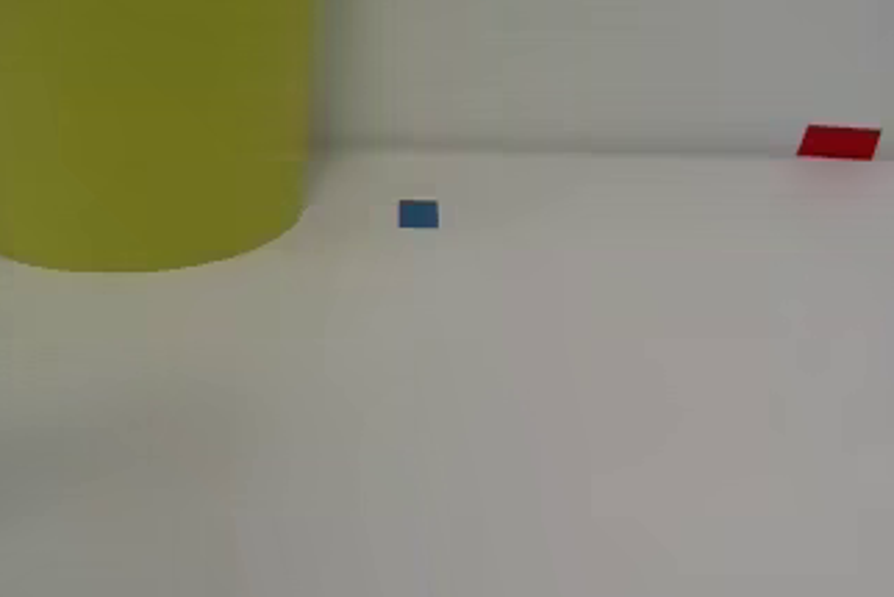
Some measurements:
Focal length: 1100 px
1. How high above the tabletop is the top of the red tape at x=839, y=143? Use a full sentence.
The top of the red tape at x=839, y=143 is 1.9cm above the tabletop.
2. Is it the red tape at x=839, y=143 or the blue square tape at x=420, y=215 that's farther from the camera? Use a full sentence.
Of the red tape at x=839, y=143 and the blue square tape at x=420, y=215, the one farther from the camera is the red tape.
